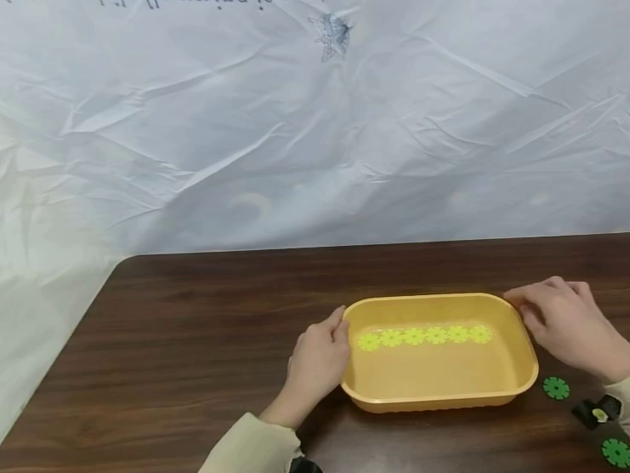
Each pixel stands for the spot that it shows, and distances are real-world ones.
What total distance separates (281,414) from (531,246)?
0.552 m

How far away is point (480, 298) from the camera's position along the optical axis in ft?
1.793

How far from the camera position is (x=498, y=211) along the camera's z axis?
0.635 meters

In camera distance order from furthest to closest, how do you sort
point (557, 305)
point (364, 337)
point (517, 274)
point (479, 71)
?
1. point (517, 274)
2. point (364, 337)
3. point (479, 71)
4. point (557, 305)

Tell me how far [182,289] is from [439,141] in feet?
1.597

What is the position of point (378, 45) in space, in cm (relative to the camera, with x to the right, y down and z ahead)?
(7.5, -25.0, 46.3)

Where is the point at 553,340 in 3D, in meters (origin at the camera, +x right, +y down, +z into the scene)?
(0.253, 0.124, 0.378)

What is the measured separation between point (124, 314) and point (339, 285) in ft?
1.089

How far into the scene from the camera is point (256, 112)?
0.516 m

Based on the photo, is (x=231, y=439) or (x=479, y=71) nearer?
(x=231, y=439)

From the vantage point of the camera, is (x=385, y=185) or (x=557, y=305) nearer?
(x=557, y=305)

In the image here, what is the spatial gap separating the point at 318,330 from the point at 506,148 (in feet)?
1.251

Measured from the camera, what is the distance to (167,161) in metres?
0.588

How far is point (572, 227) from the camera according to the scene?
660mm

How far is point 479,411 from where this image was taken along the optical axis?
455 millimetres

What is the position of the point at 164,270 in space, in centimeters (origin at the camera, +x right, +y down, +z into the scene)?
(-25.6, 6.7, 75.4)

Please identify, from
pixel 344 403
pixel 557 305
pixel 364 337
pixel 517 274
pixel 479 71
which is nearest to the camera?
pixel 557 305

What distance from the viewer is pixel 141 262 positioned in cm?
77.7

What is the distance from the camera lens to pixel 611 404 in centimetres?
33.4

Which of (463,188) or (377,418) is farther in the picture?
(463,188)

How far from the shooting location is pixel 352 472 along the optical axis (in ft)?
1.422

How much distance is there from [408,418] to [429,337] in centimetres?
12.8

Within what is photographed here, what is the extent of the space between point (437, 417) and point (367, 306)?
0.616 feet
